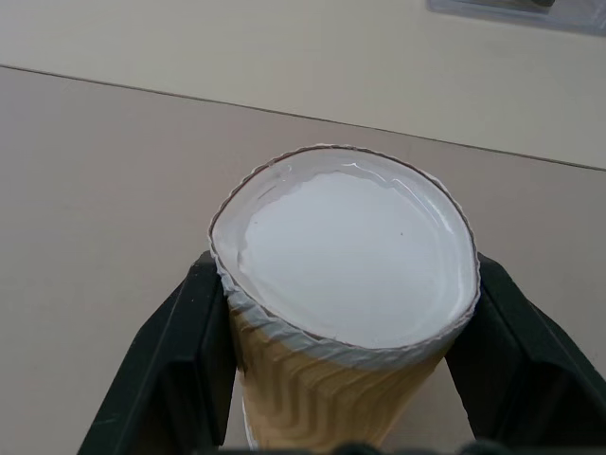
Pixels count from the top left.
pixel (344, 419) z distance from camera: 2.8 inches.
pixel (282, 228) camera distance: 3.1 inches.
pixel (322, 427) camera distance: 2.9 inches.
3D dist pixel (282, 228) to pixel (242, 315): 0.8 inches.
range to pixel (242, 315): 2.7 inches.
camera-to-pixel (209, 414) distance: 2.5 inches.
